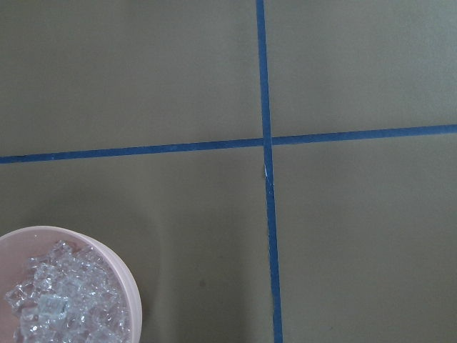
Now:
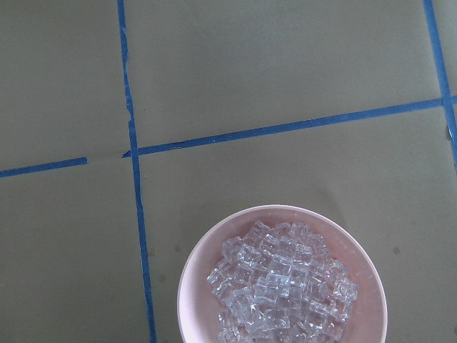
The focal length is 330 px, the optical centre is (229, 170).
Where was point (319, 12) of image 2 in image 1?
[165, 46]
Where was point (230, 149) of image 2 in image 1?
[66, 168]
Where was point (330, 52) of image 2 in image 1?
[169, 84]
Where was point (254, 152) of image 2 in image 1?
[87, 173]
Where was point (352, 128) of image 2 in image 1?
[179, 158]
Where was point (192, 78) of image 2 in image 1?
[42, 96]
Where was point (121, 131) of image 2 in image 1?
out of view
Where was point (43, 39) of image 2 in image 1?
out of view
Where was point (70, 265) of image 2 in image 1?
out of view
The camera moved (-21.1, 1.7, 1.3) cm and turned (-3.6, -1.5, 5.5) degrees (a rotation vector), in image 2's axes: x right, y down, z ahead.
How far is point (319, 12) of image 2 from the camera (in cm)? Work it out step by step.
Same point in image 1: (165, 46)
Lens distortion: small
Corrected for the turn = (165, 46) rotated by (3.6, 1.5, -5.5) degrees = (160, 29)
Parallax in x = 160 − 319 = -159 px
Pixels from centre = 160 − 229 = -69 px
Depth = (focal length × move right − pixels from centre × move ahead) / parallax = (330 × (-21.1) − (-69) × 1.3) / (-159) = (-6963 − (-89.7)) / (-159) = -6873.3 / (-159) = 43.2 cm
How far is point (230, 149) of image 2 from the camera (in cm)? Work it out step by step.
Same point in image 1: (66, 168)
Lens distortion: small
Corrected for the turn = (66, 168) rotated by (3.6, 1.5, -5.5) degrees = (76, 162)
Parallax in x = 76 − 230 = -154 px
Pixels from centre = 76 − 229 = -153 px
Depth = (focal length × move right − pixels from centre × move ahead) / parallax = (330 × (-21.1) − (-153) × 1.3) / (-154) = (-6963 − (-198.9)) / (-154) = -6764.1 / (-154) = 43.9 cm
